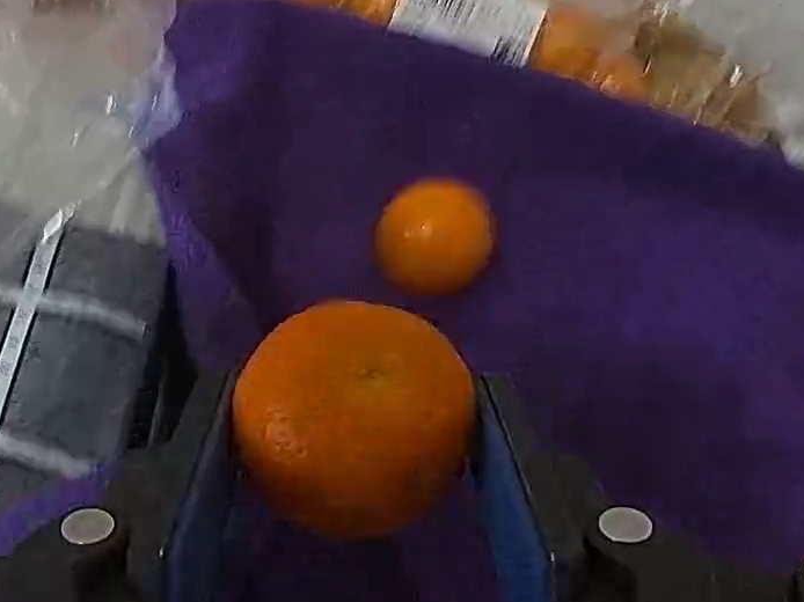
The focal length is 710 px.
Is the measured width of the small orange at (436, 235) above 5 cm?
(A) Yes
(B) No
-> (B) No
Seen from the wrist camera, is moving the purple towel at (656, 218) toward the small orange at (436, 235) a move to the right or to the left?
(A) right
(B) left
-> (B) left
